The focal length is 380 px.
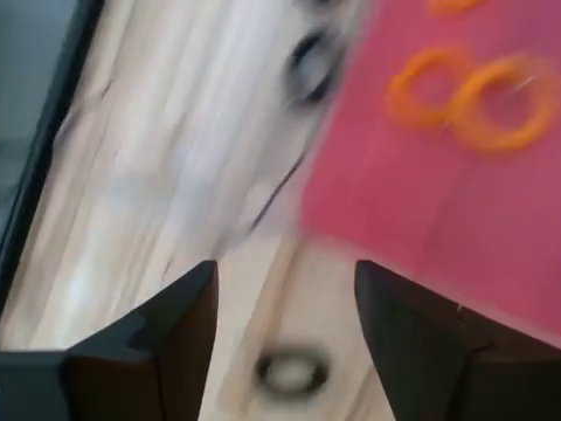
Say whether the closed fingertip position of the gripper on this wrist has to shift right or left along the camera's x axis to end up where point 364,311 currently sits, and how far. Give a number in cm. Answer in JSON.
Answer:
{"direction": "right", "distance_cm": 1.9}

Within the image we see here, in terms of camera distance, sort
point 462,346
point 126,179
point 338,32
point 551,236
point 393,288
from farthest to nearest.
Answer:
point 126,179 > point 338,32 > point 551,236 > point 393,288 > point 462,346

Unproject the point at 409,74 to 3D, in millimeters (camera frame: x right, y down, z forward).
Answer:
(87, -92, 263)

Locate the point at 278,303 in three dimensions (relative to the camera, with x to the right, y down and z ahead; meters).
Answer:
(-0.002, 0.069, 0.281)

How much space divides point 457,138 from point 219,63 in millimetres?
198

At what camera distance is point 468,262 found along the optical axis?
0.236 m

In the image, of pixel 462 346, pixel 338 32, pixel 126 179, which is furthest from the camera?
pixel 126 179

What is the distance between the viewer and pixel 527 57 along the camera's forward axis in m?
0.237

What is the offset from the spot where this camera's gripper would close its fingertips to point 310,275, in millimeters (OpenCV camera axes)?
(19, 27, 164)

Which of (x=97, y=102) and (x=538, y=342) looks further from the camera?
(x=97, y=102)

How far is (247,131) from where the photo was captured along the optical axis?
0.305 m

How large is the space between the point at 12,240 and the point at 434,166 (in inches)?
16.85

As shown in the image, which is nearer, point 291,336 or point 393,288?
point 393,288

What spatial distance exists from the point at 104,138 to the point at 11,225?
154 millimetres

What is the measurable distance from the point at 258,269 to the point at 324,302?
0.055 m

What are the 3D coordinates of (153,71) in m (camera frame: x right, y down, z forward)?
(-0.120, -0.131, 0.351)

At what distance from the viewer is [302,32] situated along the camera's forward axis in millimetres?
295

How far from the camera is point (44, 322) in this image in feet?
1.240

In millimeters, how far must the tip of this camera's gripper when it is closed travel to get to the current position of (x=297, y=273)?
170

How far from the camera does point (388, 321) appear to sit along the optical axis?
0.087 m

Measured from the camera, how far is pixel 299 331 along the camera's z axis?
0.895 ft

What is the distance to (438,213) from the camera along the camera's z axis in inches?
9.65

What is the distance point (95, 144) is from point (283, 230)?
225 mm

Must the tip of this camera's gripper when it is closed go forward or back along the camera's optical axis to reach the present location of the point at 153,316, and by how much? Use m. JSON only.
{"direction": "back", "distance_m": 0.040}

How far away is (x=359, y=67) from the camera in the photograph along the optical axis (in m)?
0.274

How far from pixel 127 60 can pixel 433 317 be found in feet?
1.262

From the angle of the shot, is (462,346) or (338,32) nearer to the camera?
(462,346)
